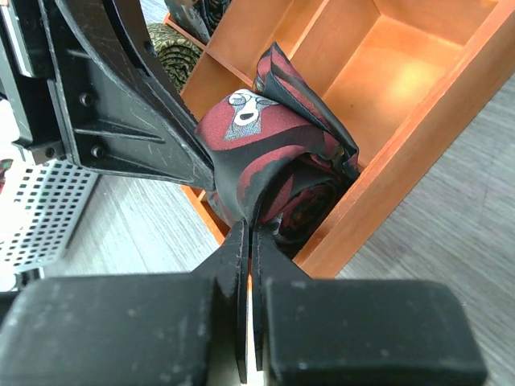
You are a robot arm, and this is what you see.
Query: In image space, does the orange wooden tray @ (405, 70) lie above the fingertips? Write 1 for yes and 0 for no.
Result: 1.
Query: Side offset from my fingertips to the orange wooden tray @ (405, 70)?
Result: 8.9 cm right.
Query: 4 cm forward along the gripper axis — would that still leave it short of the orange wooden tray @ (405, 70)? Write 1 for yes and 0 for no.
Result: 1
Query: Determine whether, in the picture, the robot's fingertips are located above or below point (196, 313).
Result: Above.
